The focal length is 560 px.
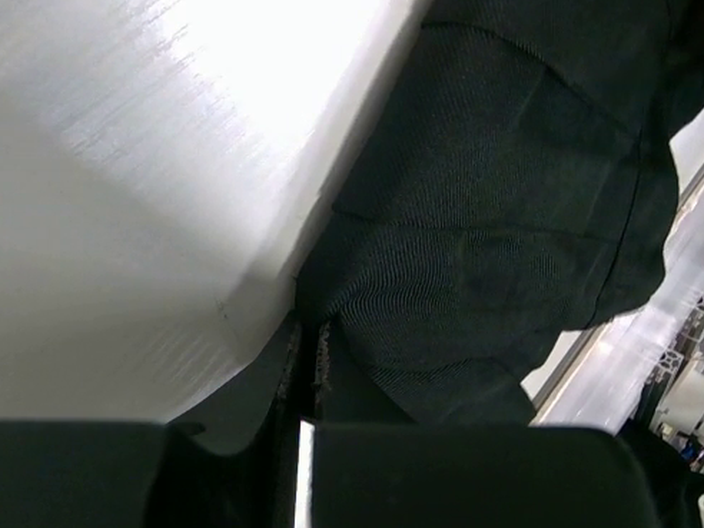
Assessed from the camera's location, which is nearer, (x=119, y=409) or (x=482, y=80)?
(x=119, y=409)

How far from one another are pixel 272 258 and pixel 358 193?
0.026 meters

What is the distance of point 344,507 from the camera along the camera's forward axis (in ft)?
0.102

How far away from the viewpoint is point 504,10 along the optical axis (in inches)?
5.32

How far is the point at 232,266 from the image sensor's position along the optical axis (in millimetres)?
124

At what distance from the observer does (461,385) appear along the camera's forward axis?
0.699ft

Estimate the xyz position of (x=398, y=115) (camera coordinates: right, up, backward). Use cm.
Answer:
(1.1, 3.6, -13.5)

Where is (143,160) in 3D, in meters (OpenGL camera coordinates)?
(-0.036, 0.018, -0.097)

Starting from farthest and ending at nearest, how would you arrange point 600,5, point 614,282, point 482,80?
point 614,282
point 600,5
point 482,80

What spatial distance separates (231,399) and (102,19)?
0.061m

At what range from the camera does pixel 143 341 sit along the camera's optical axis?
115mm

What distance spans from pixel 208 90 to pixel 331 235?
51mm

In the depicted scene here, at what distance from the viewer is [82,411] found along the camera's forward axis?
0.112 meters

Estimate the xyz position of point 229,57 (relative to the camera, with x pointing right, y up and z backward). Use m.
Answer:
(-0.022, 0.037, -0.100)

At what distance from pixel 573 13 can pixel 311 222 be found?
96mm

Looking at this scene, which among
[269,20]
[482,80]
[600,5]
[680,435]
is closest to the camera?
[269,20]

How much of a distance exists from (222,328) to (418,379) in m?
0.078

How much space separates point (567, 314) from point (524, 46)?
0.138 m

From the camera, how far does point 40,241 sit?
9.0 cm

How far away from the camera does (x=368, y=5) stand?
0.118 m

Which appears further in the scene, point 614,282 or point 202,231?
point 614,282

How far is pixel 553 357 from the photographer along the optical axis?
375mm

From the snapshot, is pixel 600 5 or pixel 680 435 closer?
pixel 600 5
